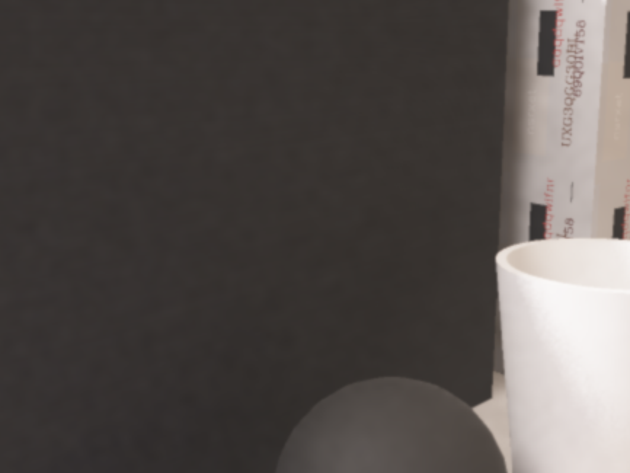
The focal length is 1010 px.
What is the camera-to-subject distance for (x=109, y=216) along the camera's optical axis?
10.92 inches

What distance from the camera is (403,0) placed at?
35.7cm

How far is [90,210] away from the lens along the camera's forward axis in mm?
273

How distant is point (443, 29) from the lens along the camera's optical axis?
1.235ft

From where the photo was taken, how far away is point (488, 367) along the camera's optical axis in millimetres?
436

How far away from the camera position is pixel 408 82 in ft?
1.198

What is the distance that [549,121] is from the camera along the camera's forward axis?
431mm

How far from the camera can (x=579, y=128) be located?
0.420 m

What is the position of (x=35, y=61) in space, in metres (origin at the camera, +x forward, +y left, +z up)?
(0.255, 0.068, 0.043)

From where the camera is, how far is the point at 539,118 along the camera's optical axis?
0.435 metres
